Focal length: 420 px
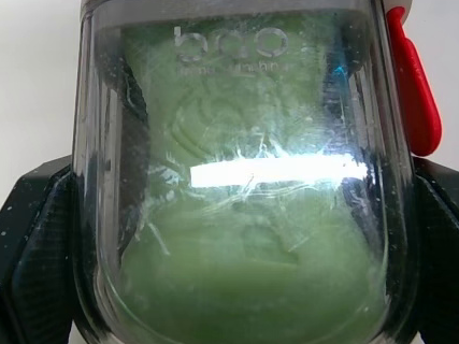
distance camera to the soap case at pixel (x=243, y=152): 7.4 centimeters
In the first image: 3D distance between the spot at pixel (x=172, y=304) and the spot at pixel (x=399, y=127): 5.2 centimeters
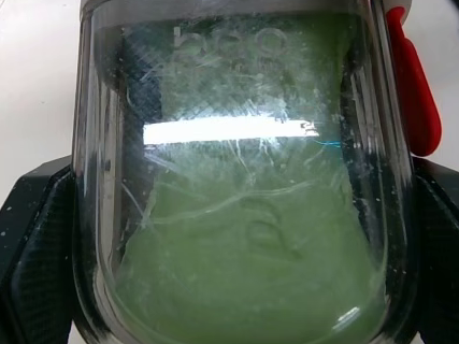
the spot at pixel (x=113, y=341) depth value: 7.1 centimeters
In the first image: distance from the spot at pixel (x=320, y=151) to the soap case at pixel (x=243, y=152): 1.3 centimeters
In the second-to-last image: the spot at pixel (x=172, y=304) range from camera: 6.9 centimeters
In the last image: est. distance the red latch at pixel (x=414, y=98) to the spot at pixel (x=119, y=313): 7.0 centimeters
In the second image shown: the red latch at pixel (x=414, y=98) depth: 8.8 centimeters
